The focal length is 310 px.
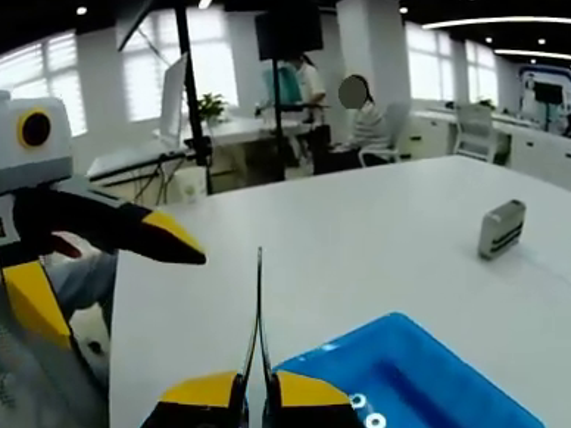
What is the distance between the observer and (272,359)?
263 millimetres

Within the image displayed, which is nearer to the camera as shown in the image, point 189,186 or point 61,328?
point 61,328

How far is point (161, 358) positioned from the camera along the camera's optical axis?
262 mm

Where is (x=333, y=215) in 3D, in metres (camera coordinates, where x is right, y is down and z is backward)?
(0.090, 0.003, -0.578)

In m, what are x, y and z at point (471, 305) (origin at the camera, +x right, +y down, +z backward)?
(0.220, 0.103, -0.306)

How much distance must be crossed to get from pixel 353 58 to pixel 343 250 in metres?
3.803

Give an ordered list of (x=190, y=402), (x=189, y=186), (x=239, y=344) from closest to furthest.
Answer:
1. (x=190, y=402)
2. (x=239, y=344)
3. (x=189, y=186)

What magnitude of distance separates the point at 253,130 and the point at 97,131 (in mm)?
2643

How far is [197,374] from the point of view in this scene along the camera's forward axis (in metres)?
0.246

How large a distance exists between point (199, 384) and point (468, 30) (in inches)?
260.77

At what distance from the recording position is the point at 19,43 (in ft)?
8.401

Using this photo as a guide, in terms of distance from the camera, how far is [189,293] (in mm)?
366

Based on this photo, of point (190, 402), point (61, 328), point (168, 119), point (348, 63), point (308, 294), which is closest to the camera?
point (190, 402)

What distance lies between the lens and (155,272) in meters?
0.415

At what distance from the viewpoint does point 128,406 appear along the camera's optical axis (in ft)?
0.665

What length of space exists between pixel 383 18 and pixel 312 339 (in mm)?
4044

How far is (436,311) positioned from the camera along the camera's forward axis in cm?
30.6

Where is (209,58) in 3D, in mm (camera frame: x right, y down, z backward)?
(-986, -2145, -3787)

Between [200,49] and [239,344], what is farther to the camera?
[200,49]

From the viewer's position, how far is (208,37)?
12.127 ft

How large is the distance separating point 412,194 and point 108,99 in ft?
13.251

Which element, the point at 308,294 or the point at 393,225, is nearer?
the point at 308,294

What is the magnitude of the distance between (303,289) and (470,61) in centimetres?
679.0
